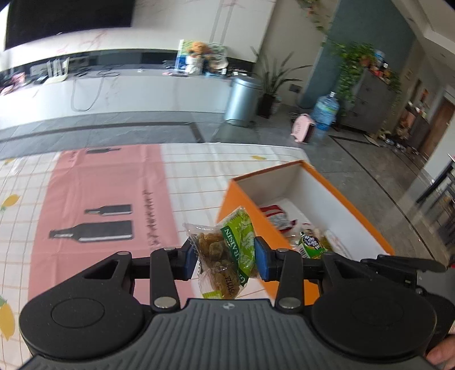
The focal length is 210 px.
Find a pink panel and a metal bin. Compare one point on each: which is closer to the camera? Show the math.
Pink panel: at (108, 199), depth ~ 37.7 cm
Metal bin: at (244, 98), depth ~ 155.7 cm
Depths: 37.7 < 155.7
Answer: pink panel
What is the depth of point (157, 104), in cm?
152.8
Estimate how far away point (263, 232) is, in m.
0.29
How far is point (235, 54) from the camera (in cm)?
166.1
